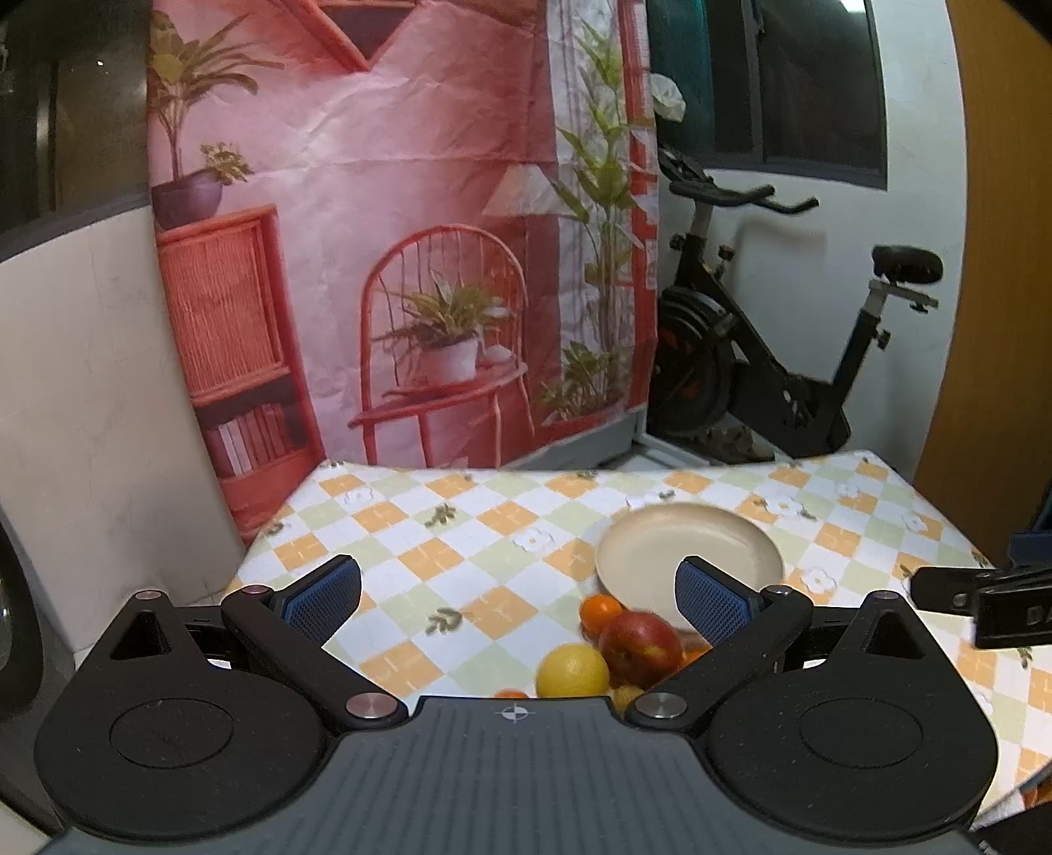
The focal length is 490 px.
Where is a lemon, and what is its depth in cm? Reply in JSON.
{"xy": [575, 669], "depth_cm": 33.0}
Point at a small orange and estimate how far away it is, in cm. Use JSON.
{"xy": [600, 610], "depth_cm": 40.9}
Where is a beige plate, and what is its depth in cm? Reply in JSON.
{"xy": [641, 550], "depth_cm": 50.9}
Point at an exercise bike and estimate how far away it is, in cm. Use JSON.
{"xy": [714, 366], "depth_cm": 142.0}
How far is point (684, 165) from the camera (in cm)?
128.0
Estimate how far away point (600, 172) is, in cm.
110.9
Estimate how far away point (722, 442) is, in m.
1.609
